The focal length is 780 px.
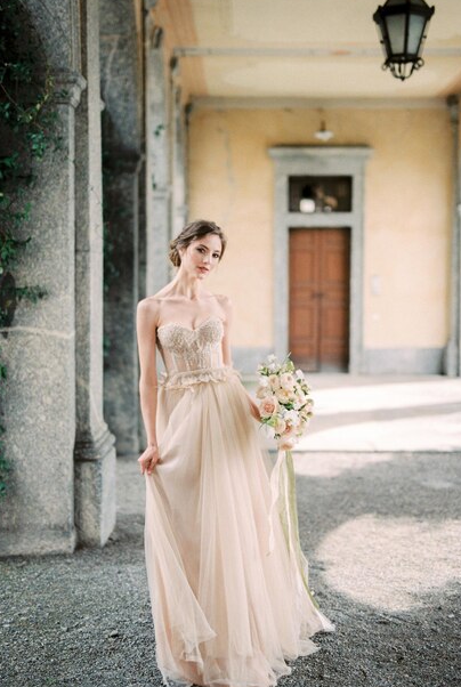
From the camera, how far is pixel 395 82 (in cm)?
1166

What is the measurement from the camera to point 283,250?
12808 millimetres

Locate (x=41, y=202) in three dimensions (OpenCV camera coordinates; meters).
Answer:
(-1.02, -0.76, 4.21)

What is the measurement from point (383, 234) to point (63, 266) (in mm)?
9408

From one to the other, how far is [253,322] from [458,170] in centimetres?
409

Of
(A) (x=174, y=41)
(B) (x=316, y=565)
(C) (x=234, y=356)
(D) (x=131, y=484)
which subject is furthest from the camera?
(C) (x=234, y=356)

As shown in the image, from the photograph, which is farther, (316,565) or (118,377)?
(118,377)

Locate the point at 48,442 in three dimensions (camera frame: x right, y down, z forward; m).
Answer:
(-1.00, 0.54, 4.28)

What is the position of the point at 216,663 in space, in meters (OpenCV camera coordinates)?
(-0.05, 1.15, 2.81)

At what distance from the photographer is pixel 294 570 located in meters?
3.21

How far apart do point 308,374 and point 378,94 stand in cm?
466

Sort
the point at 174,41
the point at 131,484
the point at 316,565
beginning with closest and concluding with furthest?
the point at 316,565, the point at 131,484, the point at 174,41

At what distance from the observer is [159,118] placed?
8.14 m

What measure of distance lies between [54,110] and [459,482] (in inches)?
155

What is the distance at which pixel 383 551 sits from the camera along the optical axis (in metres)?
4.36

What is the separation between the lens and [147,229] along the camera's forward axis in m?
6.86

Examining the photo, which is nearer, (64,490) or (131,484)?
(64,490)

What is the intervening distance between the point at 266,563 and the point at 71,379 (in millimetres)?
1735

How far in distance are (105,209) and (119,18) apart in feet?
4.95

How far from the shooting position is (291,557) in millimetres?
3202

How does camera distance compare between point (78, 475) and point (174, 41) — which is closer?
point (78, 475)

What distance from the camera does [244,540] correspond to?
2.92m

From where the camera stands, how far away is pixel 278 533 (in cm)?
313
